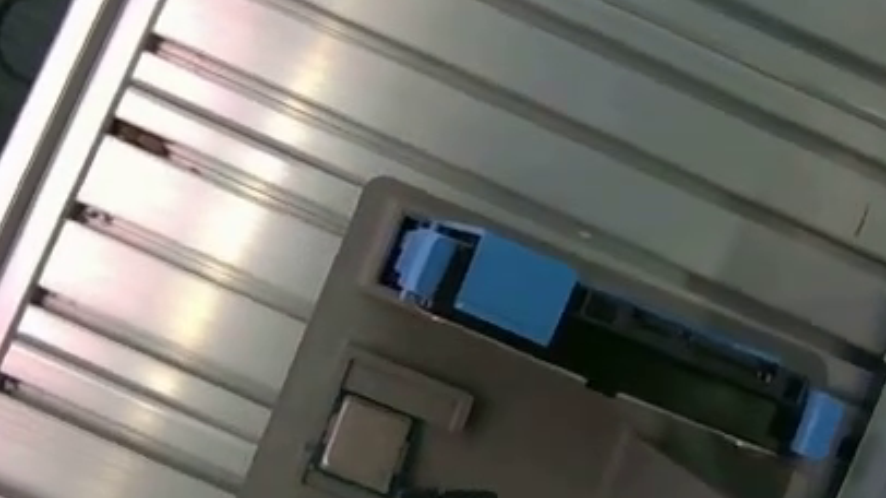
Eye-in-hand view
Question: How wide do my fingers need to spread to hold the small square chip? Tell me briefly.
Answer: Maybe 3.2 centimetres.

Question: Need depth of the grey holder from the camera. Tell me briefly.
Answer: Depth: 36.8 centimetres.

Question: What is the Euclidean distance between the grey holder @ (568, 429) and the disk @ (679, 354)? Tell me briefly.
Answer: That's roughly 15.6 centimetres.

